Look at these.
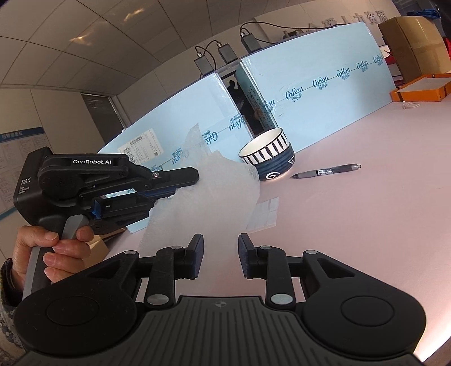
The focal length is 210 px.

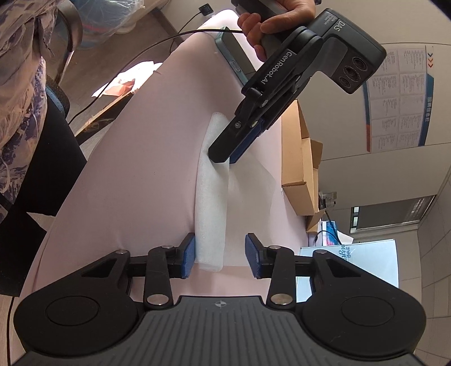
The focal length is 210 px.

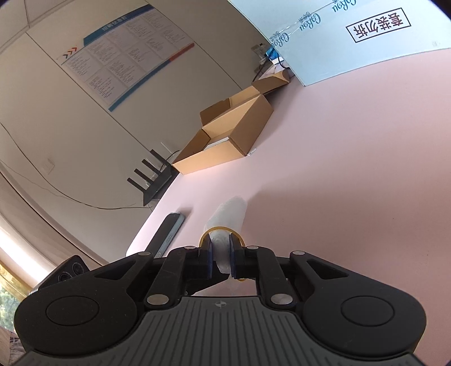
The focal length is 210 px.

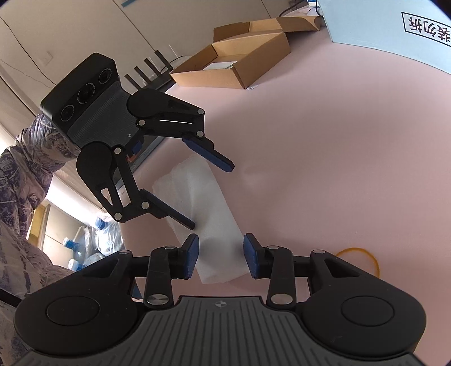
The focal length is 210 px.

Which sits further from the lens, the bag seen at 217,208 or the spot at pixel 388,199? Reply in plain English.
Looking at the spot at pixel 388,199 and the bag seen at 217,208, the one further back is the bag seen at 217,208.
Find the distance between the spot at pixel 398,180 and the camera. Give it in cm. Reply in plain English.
The estimated depth of the spot at pixel 398,180 from the camera is 13.3 cm.
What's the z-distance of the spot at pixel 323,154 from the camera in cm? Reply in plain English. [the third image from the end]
The distance between the lens and the spot at pixel 323,154 is 204.0 cm.
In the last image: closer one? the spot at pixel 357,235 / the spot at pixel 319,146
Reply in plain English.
Weighing the spot at pixel 357,235 against the spot at pixel 319,146 for camera distance, the nearer is the spot at pixel 357,235.
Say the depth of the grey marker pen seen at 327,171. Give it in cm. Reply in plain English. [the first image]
Relative to the camera, the grey marker pen seen at 327,171 sits at a depth of 31.9 cm.
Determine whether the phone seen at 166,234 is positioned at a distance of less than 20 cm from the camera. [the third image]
nope
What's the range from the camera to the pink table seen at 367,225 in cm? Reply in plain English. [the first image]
The range from the camera to the pink table seen at 367,225 is 17.6 cm.
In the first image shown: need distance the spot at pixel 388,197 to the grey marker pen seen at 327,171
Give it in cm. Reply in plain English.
Between the spot at pixel 388,197 and the grey marker pen seen at 327,171, the distance is 13.9 cm.
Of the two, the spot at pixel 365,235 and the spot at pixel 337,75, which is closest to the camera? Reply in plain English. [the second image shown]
Looking at the spot at pixel 365,235 and the spot at pixel 337,75, what sits nearer the lens is the spot at pixel 337,75.
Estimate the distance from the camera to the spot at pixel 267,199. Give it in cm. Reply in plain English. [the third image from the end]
Seen from the camera, the spot at pixel 267,199 lies at a depth of 33.7 cm.
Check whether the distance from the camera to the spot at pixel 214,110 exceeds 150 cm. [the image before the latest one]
nope
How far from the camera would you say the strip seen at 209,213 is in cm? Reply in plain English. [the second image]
Judging by eye, the strip seen at 209,213 is 18.4 cm from the camera.
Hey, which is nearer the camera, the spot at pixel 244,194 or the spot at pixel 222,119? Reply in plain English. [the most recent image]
Of the spot at pixel 244,194 and the spot at pixel 222,119, nearest the camera position is the spot at pixel 244,194.
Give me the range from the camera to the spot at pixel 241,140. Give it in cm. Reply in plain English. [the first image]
The estimated depth of the spot at pixel 241,140 from the camera is 51.4 cm.
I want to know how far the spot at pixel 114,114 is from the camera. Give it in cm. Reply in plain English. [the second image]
The spot at pixel 114,114 appears at a camera distance of 46.7 cm.
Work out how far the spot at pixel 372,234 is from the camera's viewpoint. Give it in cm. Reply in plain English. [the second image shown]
From the lens, the spot at pixel 372,234 is about 324.9 cm away.
